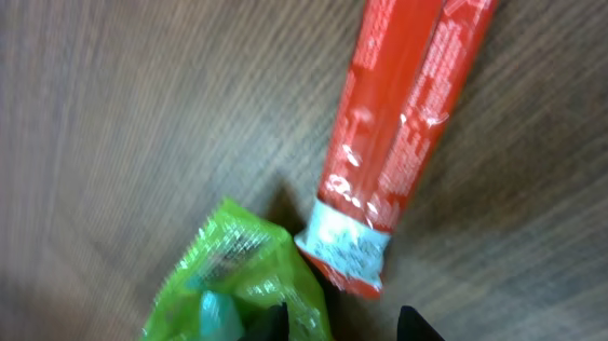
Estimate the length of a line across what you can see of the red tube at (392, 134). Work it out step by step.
True size ~ 2.6 cm
Edge pixels: (337, 113), (430, 149)
Apparent size = sqrt((430 - 337)**2 + (149 - 113)**2) = 100 px
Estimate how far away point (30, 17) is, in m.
0.15
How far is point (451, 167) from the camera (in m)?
0.10
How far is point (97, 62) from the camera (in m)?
0.14
